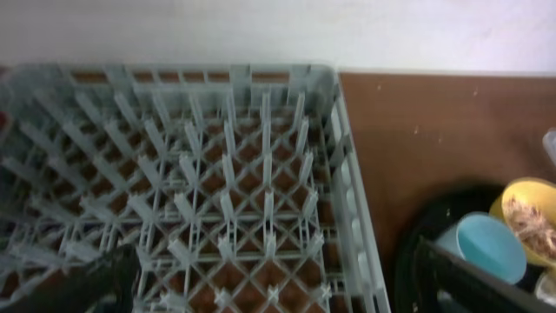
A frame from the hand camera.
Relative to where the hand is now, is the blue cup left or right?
Right.
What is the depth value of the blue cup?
14 in.
